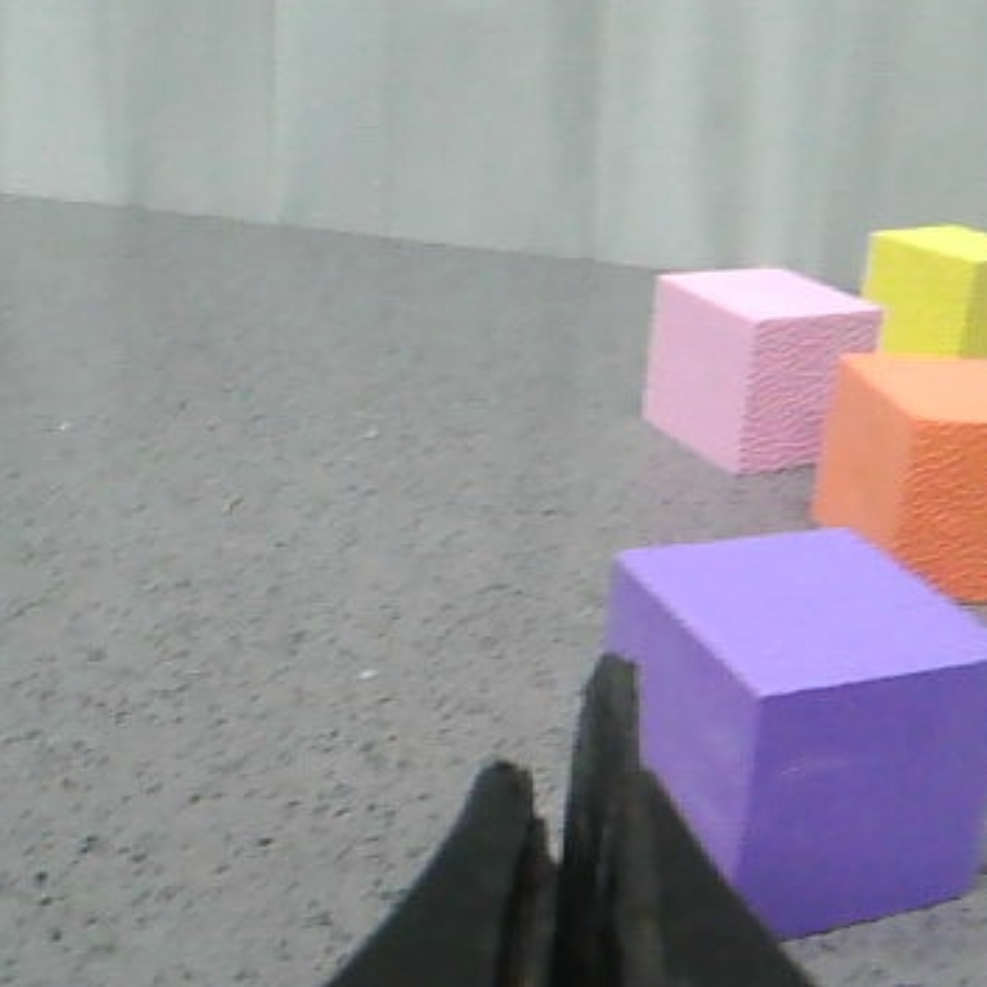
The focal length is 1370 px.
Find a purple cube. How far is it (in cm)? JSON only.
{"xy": [825, 702], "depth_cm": 24.9}
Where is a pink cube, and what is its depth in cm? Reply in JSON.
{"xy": [744, 343], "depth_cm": 48.3}
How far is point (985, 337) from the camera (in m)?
0.622
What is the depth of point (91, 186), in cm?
79.2
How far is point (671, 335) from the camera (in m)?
0.520
